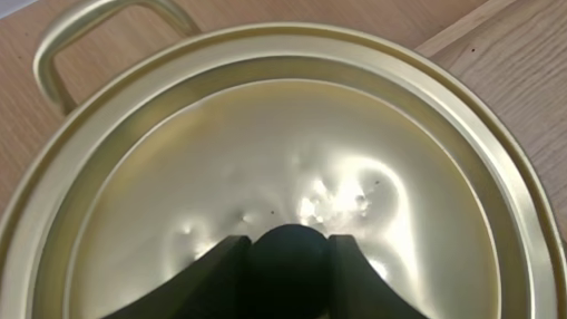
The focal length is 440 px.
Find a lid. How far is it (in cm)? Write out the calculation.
Pixel: (250, 131)
Endpoints: (23, 180), (555, 228)
Apparent span = √((555 - 23)² + (228 - 180)²) = 534 px
Physical span ≈ 16.7 cm
Distance from the camera = focal length × physical span / apparent span = 440 × 16.7 / 534 = 13.8 cm
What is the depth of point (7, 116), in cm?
21.2
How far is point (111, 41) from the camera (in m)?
0.229
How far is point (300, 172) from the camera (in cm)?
14.0
